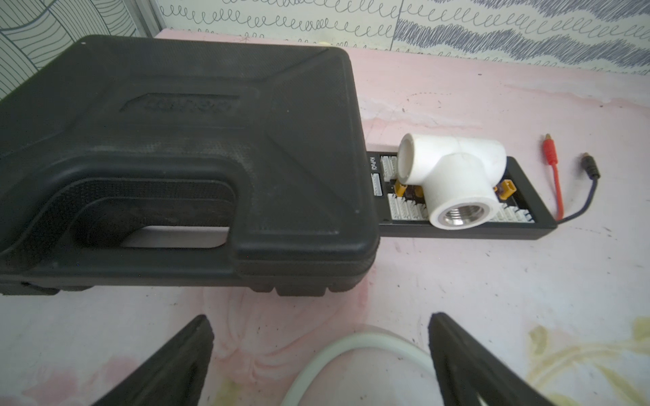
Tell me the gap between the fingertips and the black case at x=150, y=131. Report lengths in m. 0.131 m
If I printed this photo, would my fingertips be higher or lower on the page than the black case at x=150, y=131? lower
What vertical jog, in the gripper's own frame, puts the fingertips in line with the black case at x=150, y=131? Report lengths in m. up: 0.062 m
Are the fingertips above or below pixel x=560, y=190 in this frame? below
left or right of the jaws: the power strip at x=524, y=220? right
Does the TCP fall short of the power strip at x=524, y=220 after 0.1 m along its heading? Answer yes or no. no
